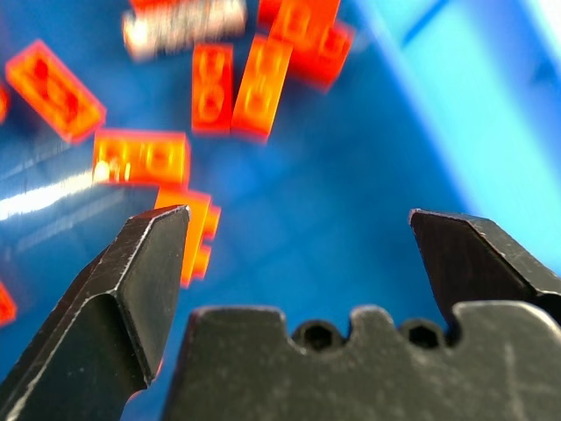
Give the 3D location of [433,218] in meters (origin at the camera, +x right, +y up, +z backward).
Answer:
(0.041, -0.002, -0.089)

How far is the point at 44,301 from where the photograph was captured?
133 millimetres

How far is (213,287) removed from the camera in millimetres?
141

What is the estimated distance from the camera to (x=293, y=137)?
154 mm

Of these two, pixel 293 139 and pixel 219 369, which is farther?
pixel 293 139

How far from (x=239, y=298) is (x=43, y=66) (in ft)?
0.400

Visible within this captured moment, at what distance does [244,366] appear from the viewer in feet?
0.150

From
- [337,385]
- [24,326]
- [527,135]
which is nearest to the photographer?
[337,385]

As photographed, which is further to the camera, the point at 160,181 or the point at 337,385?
the point at 160,181

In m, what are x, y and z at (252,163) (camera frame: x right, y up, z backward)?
(-0.010, 0.020, -0.150)

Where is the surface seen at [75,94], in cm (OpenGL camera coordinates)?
(-8.0, 4.6, -13.7)

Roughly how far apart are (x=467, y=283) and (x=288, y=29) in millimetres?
120

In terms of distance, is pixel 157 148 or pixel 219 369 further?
pixel 157 148

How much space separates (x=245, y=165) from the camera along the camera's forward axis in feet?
0.489

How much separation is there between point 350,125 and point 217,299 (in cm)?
9.6

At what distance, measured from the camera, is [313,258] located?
0.150 m

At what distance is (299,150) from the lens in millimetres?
154

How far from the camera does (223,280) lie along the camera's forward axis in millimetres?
142

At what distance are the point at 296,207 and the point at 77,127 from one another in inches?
3.72

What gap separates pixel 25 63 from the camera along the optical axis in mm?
134

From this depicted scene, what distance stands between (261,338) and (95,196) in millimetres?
118

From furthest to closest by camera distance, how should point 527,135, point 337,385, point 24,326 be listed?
1. point 527,135
2. point 24,326
3. point 337,385

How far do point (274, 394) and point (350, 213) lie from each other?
11.9 cm
